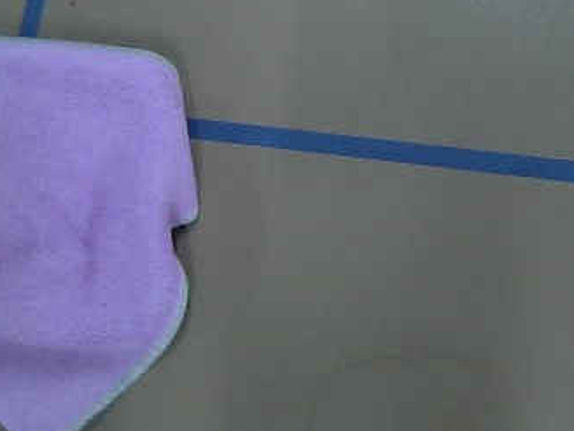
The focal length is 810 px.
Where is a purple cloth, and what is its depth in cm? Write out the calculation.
Location: (28, 200)
Edges: (7, 428), (54, 42)
Span in the image = √((54 − 7)² + (428 − 42)²) = 389 px
True span ≈ 17.4 cm
Depth = focal length × true span ÷ span in the image = 810 × 17.4 ÷ 389 = 36.2 cm
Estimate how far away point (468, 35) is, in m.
0.39
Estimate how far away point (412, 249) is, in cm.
37.3
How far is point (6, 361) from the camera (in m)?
0.36
